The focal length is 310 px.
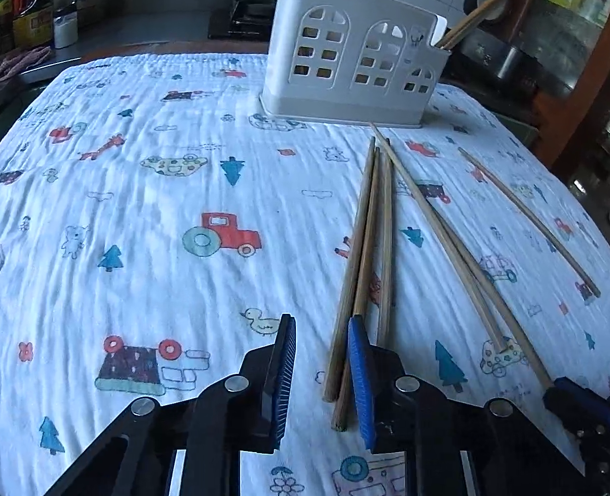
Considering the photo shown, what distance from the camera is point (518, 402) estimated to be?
0.14 m

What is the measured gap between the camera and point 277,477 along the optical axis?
10.5 centimetres

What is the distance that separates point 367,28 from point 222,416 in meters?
0.30

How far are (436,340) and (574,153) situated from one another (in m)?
1.25

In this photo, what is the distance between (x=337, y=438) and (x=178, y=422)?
81 mm

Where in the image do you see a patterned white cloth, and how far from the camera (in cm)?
[118,203], 18.1 cm

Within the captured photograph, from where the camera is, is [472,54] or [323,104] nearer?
[323,104]

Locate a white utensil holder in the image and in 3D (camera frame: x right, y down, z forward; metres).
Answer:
(350, 66), at (0.041, -0.174, 0.261)

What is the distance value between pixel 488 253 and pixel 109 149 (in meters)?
0.33

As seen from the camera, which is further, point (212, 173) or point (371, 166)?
point (371, 166)

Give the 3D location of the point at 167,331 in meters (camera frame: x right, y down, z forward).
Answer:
(-0.067, 0.040, 0.138)

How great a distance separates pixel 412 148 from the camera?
305 millimetres

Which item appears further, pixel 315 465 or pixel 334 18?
pixel 334 18

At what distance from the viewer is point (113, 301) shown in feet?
0.46

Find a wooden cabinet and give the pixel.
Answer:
[587, 21]

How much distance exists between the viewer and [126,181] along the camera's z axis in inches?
7.68

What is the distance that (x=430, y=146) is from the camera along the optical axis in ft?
1.05

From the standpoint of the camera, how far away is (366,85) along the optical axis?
281 millimetres

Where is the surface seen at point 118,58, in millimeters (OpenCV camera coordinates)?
(-300, -295, 357)

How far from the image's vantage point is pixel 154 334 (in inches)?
5.31
